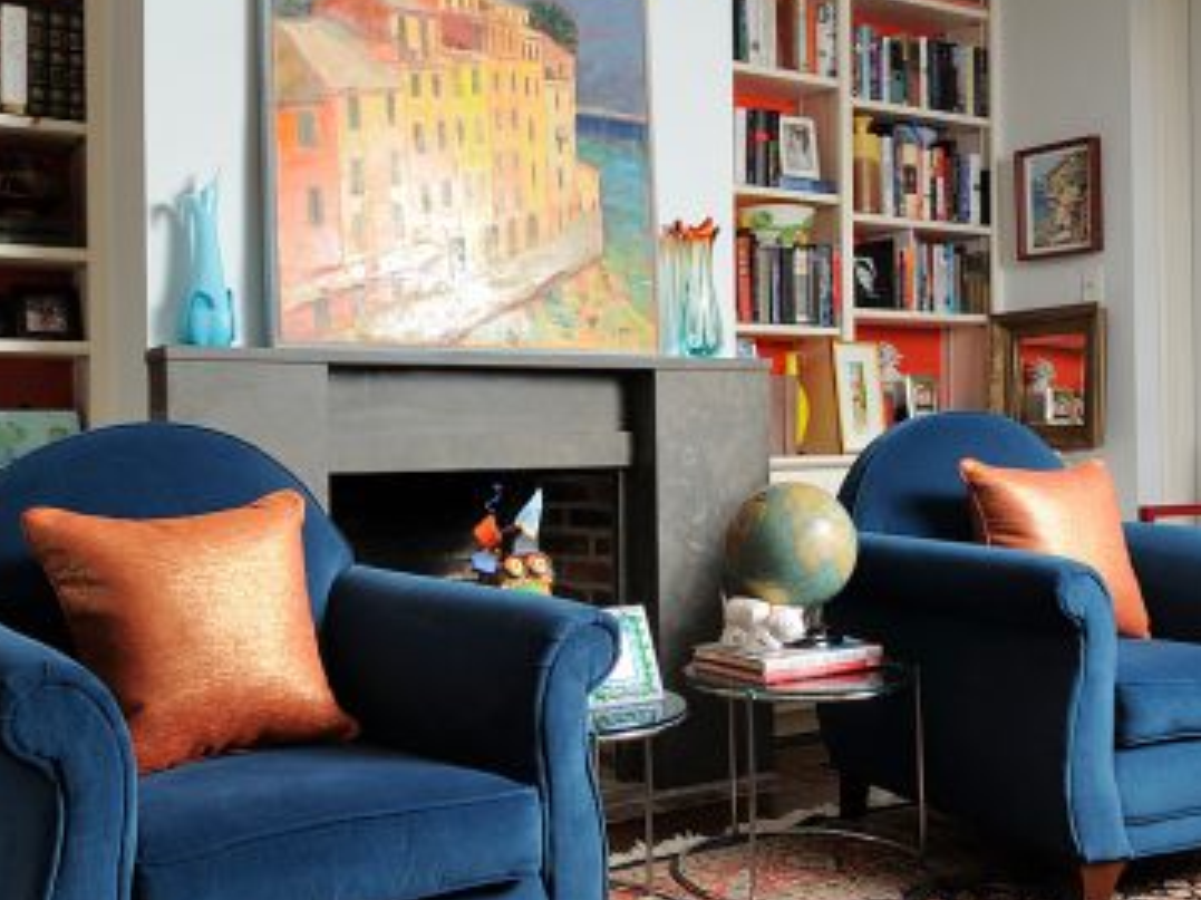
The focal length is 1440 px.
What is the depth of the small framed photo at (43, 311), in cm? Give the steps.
Edges: (14, 314), (79, 314)
True size ~ 15.3 cm
Size in the image = 79 - 14 = 65 px
Distance from the camera = focal length * true size / size in the image = 1440 * 15.3 / 65 = 339.0 cm
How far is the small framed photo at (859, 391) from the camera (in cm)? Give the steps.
Edges: (846, 341), (857, 454)
True size ~ 35.3 cm
Size in the image = sqrt((857 - 846)**2 + (454 - 341)**2) = 114 px
Distance from the camera = focal length * true size / size in the image = 1440 * 35.3 / 114 = 445.9 cm
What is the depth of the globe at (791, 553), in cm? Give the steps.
Edges: (724, 545), (858, 545)
True size ~ 26.9 cm
Size in the image = 858 - 724 = 134 px
Distance from the camera = focal length * true size / size in the image = 1440 * 26.9 / 134 = 289.1 cm
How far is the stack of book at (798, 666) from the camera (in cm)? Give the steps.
Edges: (690, 666), (882, 662)
True size ~ 36.9 cm
Size in the image = sqrt((882 - 690)**2 + (666 - 662)**2) = 192 px
Distance from the camera = focal length * true size / size in the image = 1440 * 36.9 / 192 = 276.8 cm
